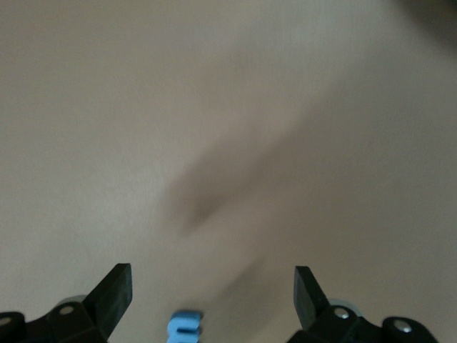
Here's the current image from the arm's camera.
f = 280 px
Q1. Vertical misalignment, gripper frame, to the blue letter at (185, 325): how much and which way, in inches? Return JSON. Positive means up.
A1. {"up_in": -2.4}

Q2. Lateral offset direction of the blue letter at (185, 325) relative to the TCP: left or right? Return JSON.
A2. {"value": "left"}

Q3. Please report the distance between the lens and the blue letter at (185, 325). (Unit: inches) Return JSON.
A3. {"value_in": 8.5}

